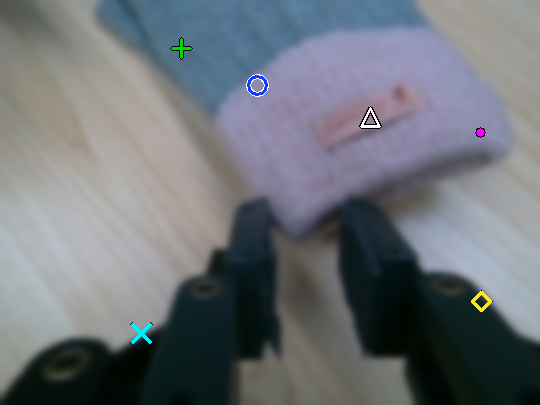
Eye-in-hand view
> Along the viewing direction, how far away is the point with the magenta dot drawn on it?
0.107 m.
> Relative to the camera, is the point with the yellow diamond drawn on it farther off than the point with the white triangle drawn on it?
No.
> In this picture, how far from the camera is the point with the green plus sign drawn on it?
0.140 m.
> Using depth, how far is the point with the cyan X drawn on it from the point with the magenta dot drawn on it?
0.123 m.
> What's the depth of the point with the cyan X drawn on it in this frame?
0.120 m.
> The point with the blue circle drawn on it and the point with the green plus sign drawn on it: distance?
0.038 m.
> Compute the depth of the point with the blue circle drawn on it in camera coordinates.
0.126 m.
